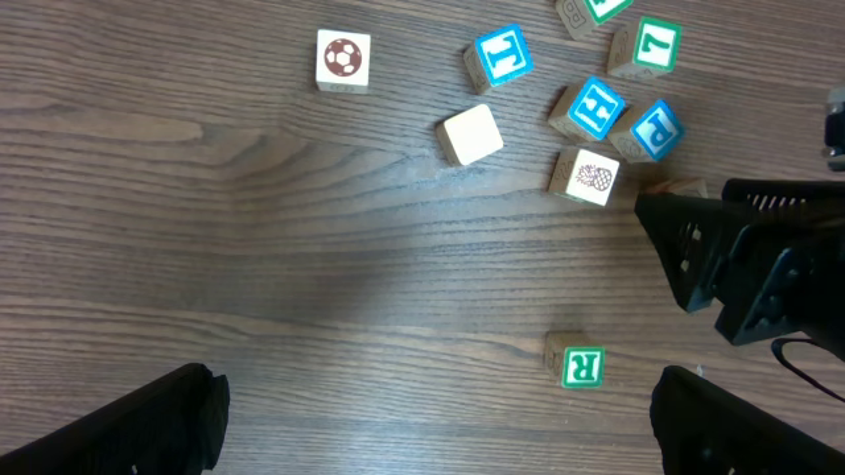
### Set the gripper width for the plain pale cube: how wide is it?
Approx. 1.5 inches.

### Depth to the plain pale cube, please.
Approx. 10.4 inches.

